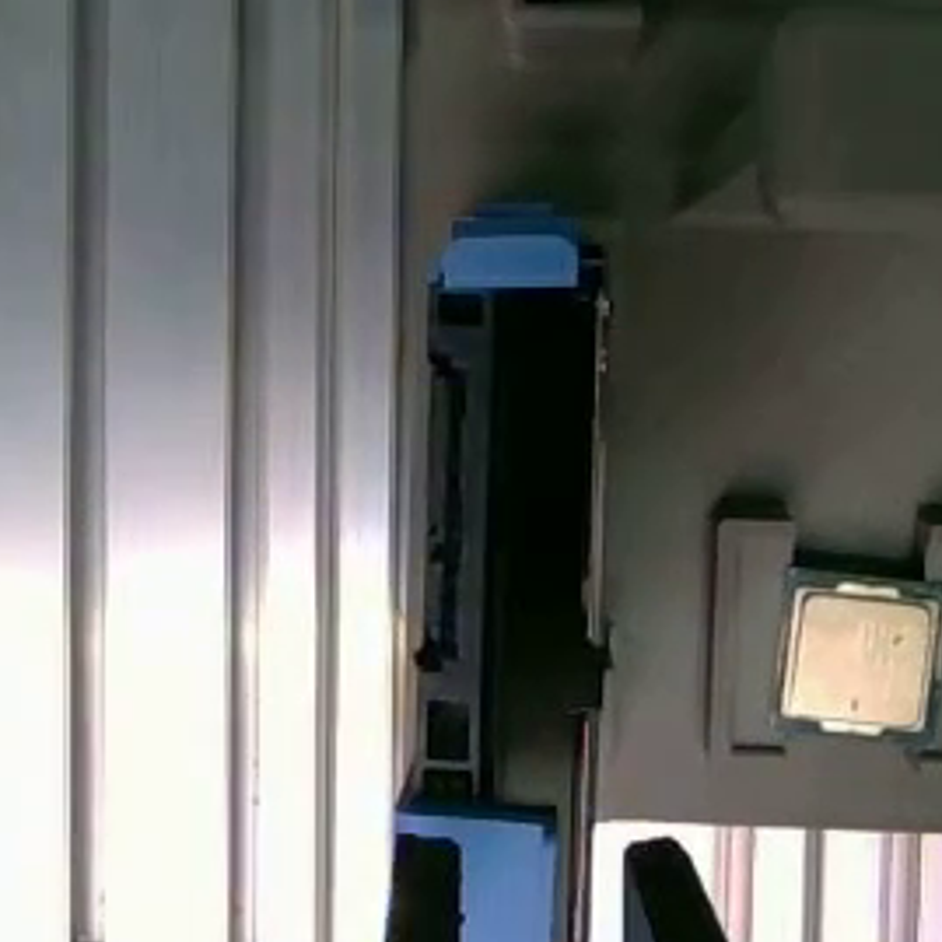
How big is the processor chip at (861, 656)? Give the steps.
True size: about 3.4 cm
Endpoints: (787, 648), (933, 665)
Size in the image = sqrt((933 - 787)^2 + (665 - 648)^2) = 147 px
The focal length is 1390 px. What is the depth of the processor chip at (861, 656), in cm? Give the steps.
Depth = focal length * true size / size in the image = 1390 * 3.4 / 147 = 32.1 cm
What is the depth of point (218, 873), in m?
0.340
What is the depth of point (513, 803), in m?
0.177
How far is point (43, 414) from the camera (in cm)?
33.6
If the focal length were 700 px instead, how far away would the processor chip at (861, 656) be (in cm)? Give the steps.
Depth = focal length * true size / size in the image = 700 * 3.4 / 147 = 16.2 cm
